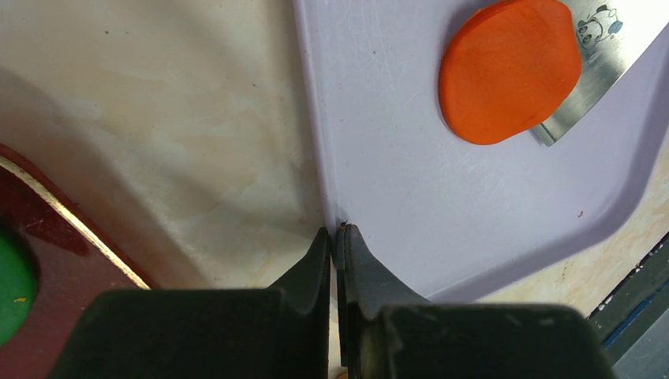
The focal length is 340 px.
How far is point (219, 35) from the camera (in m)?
0.105
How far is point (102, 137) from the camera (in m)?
0.104
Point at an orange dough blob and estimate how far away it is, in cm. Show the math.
Pixel: (510, 73)
Edges: (440, 97), (575, 39)
Apparent size = √((575 − 440)² + (97 − 39)²) = 147 px
Actual size ≈ 6.1 cm
Distance from the camera = focal length × actual size ÷ apparent size = 340 × 6.1 ÷ 147 = 14.1 cm
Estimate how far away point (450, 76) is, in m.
0.136
